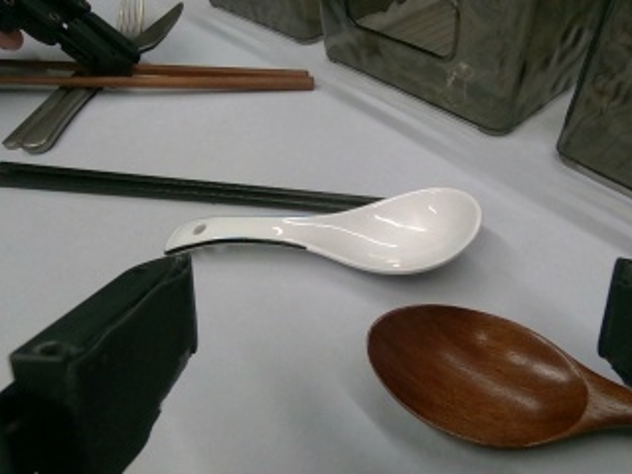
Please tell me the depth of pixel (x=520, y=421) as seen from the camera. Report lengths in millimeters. 117 millimeters, roughly.
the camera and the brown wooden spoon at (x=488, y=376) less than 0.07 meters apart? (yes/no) no
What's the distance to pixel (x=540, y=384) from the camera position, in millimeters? That's 121 millimeters.
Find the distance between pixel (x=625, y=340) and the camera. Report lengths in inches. Approximately 2.9 inches.
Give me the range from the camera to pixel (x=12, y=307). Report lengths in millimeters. Maybe 190 millimeters.
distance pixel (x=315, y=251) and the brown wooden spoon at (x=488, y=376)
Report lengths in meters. ~0.077 meters
